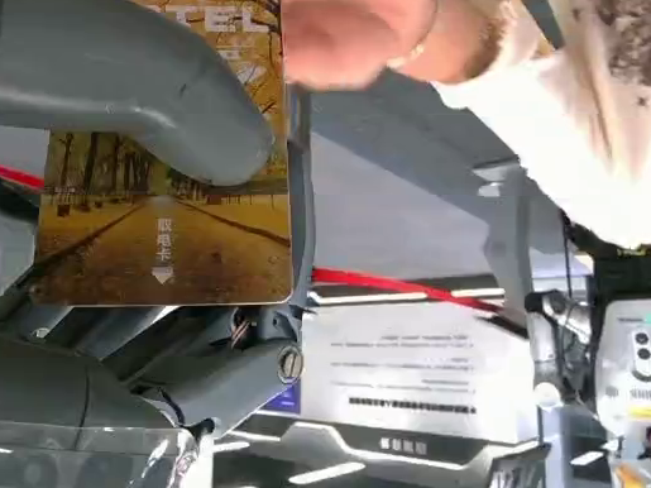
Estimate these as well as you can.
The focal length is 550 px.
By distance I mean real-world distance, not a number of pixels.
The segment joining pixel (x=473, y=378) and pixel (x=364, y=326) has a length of 1.5 m.
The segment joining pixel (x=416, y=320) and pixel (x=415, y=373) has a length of 0.7 m.
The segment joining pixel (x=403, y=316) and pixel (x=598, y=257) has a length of 5.5 m.
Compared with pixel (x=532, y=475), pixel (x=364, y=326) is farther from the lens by 2.5 m.
